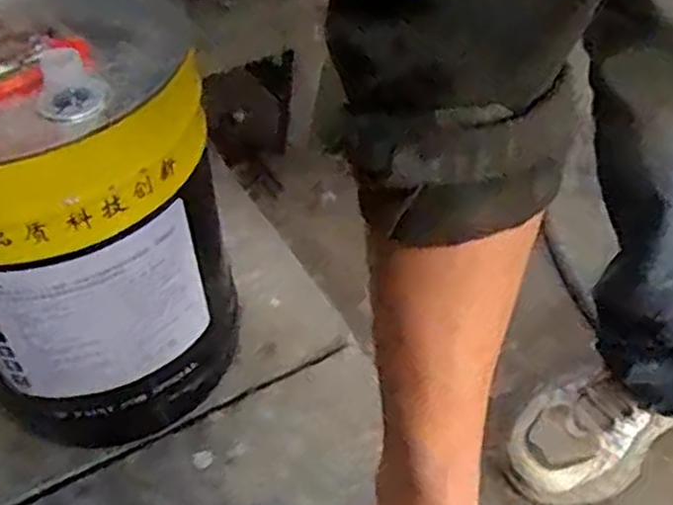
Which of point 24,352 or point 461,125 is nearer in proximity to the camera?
point 461,125

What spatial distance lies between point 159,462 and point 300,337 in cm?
18.3

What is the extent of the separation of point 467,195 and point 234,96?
0.683 m

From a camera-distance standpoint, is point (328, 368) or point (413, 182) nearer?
point (413, 182)

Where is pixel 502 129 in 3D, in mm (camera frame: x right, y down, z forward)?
(65, -48, 289)

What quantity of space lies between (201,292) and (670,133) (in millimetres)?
371

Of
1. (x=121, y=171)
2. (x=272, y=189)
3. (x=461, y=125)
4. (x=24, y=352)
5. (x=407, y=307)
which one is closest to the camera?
(x=461, y=125)

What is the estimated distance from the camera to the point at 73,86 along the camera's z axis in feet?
1.546

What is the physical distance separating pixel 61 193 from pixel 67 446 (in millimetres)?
291

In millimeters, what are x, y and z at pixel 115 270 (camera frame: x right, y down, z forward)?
(-163, 13, 527)

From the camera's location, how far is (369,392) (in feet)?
2.279

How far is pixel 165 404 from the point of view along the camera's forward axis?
651 mm

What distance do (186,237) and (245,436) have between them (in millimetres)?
207

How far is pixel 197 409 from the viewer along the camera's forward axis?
26.90 inches

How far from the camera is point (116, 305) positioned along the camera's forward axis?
0.550 m

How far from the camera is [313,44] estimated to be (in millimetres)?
924

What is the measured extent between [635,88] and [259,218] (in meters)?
0.457

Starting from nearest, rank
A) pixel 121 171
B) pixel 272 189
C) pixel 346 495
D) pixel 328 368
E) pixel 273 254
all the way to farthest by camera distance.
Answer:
pixel 121 171 < pixel 346 495 < pixel 328 368 < pixel 273 254 < pixel 272 189

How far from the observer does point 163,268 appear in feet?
1.848

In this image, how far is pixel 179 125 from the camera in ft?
1.688

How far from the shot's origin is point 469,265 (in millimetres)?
315

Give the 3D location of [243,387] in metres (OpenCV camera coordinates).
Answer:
(-0.090, 0.131, 0.706)

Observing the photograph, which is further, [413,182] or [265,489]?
[265,489]
